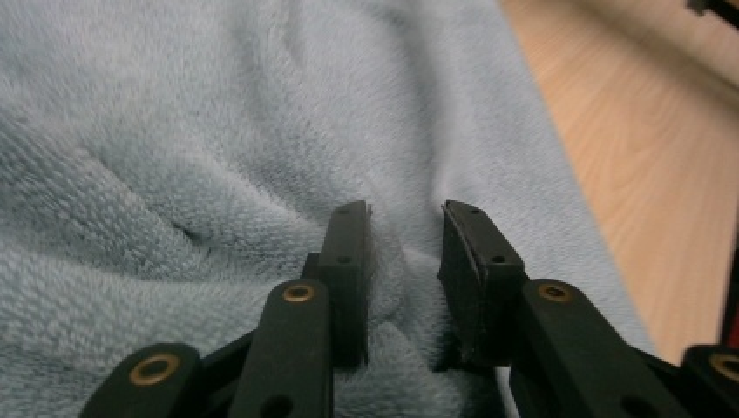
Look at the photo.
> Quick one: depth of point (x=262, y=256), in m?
about 0.099m
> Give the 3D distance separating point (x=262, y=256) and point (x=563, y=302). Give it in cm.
about 7.0cm
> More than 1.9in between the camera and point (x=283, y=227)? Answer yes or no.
yes
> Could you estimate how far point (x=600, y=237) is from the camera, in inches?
about 6.5in
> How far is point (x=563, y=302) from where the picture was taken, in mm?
about 68mm
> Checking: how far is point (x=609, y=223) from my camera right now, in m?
about 0.189m
